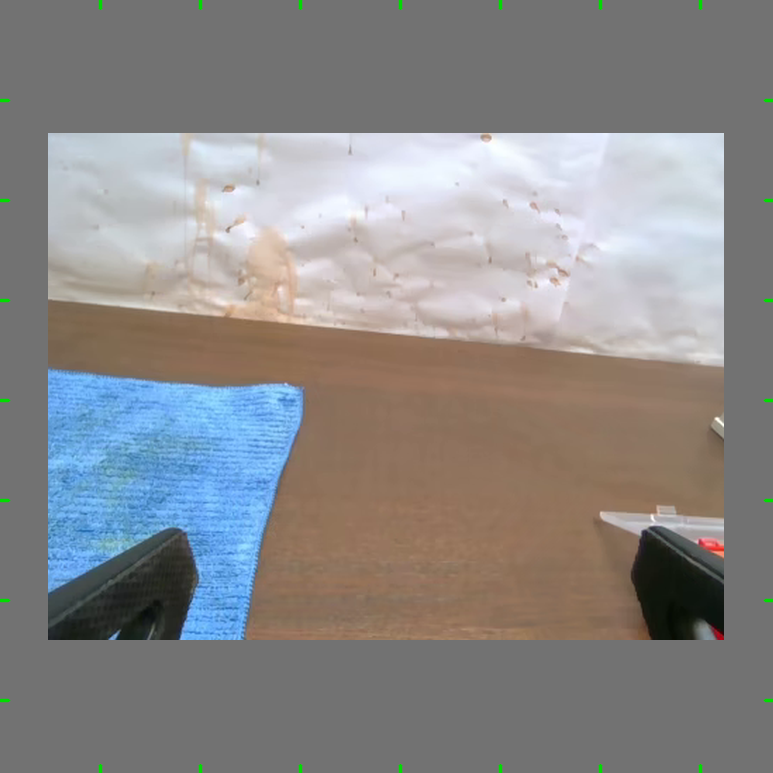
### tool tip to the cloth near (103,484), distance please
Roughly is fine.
I'd put it at 308mm.

